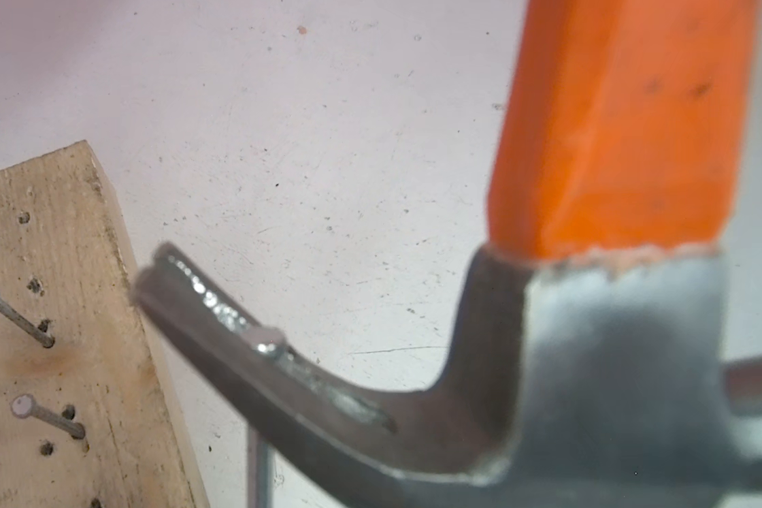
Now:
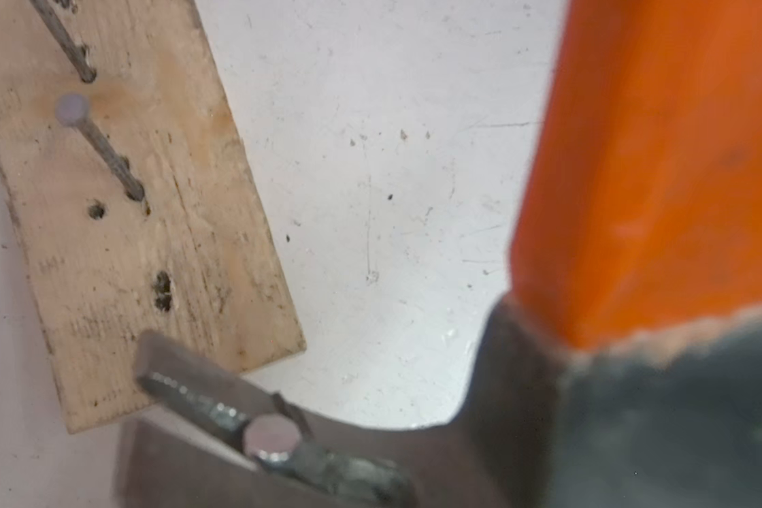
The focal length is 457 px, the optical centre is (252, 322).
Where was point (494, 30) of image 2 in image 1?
[362, 281]
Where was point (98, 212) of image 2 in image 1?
[48, 450]
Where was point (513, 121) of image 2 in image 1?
[381, 349]
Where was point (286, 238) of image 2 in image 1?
[209, 449]
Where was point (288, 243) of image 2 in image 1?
[210, 453]
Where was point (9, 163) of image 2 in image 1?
out of view
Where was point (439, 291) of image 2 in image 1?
hidden
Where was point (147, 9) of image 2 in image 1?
[95, 292]
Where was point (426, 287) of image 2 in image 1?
hidden
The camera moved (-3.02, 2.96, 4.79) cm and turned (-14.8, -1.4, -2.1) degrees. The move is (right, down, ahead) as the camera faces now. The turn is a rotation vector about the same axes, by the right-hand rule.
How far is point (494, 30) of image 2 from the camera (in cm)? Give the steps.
Match in image 1: (362, 281)
Lens distortion: small, but non-square pixels can throw off triangulation
Depth by eye ≈ 18.4 cm
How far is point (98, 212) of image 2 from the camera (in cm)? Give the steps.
Match in image 1: (48, 450)
Lens distortion: small, but non-square pixels can throw off triangulation
Depth by eye ≈ 15.0 cm
